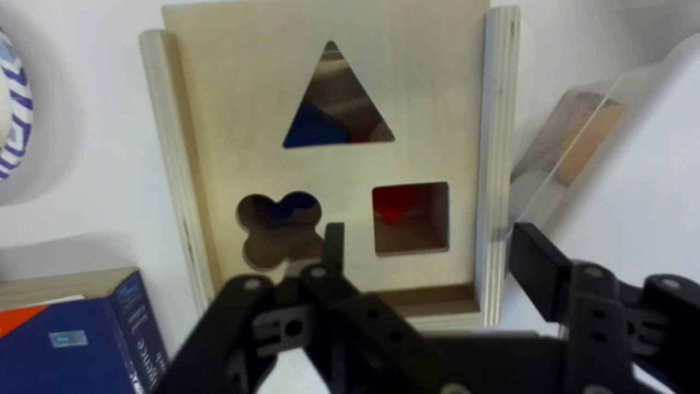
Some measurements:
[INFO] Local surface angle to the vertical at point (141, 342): 7°
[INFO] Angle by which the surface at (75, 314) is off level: 2°
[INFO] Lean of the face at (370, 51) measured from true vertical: 88°
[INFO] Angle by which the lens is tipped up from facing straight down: 19°
